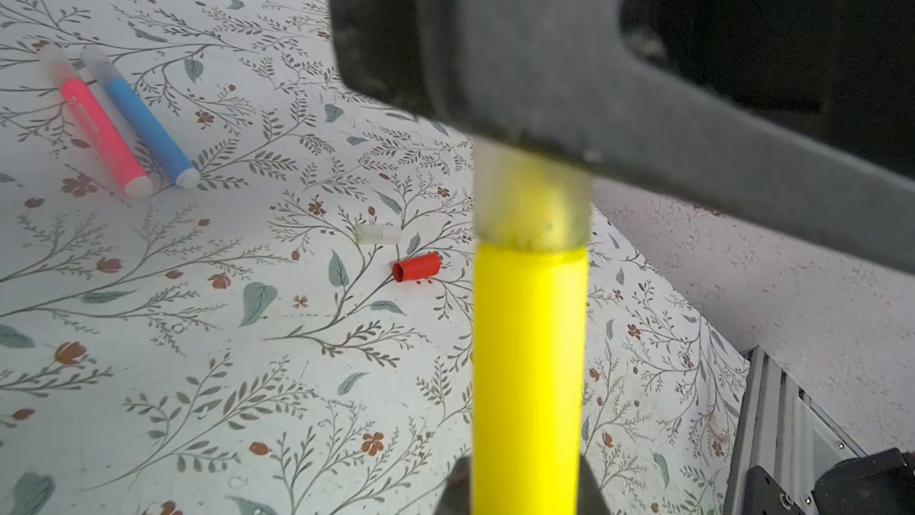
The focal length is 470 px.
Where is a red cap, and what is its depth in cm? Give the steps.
Pixel: (421, 267)
Edge pixels: (392, 275), (440, 262)
Span in pixels = sqrt((440 - 392)^2 + (275 - 262)^2) = 50 px
Actual span: about 4.0 cm
Depth = focal length * actual span / span in pixels = 470 * 4.0 / 50 = 37.6 cm
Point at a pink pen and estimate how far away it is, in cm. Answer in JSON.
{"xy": [91, 119], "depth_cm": 31.4}
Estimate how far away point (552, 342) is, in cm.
6.0
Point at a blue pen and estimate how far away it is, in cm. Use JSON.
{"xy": [105, 72], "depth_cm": 35.7}
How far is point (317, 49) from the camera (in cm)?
53.5
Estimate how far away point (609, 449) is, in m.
0.39
